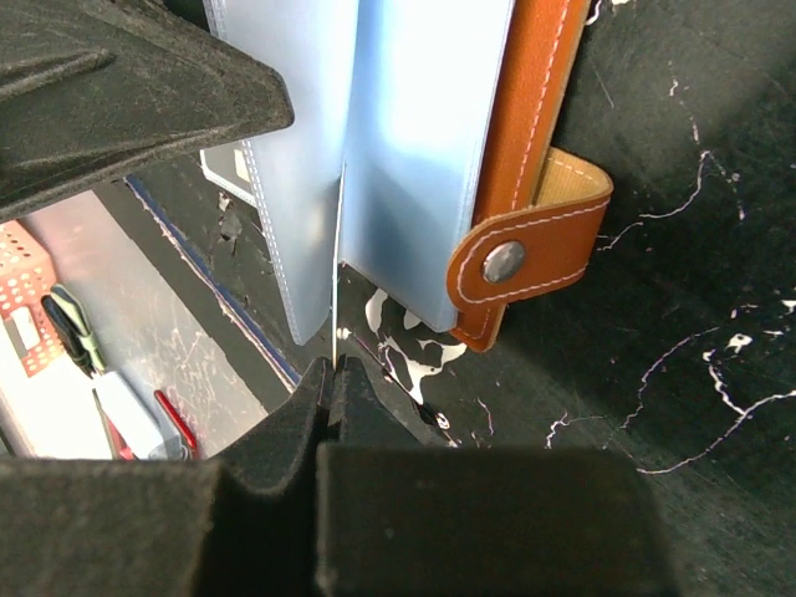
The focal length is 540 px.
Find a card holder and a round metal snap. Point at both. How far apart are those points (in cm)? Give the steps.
Card holder: pixel (535, 87), depth ≈ 11.2 cm
Round metal snap: pixel (504, 261), depth ≈ 10.9 cm
Difference in the image plane ≈ 3.8 cm
Depth difference = 11.2 - 10.9 = 0.3 cm
Straight-line distance = √(difference in the image plane² + depth difference²) = √(3.8² + 0.3²) = 3.8 cm
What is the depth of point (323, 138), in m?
0.133
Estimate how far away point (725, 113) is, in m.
0.096
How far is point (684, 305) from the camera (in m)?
0.116
